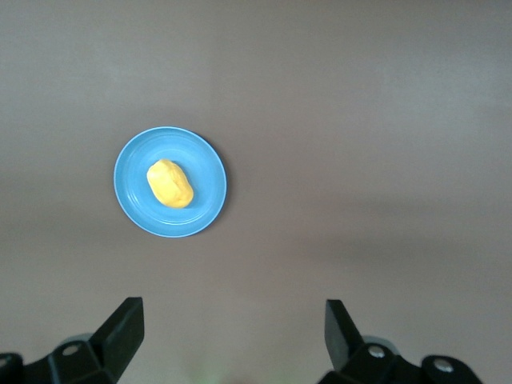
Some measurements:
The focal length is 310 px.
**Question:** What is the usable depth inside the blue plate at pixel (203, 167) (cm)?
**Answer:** 1.7 centimetres

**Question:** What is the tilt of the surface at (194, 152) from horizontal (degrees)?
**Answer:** 8 deg

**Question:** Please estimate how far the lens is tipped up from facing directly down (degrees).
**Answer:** 11 deg

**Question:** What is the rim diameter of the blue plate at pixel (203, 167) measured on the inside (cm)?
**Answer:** 18.7 centimetres

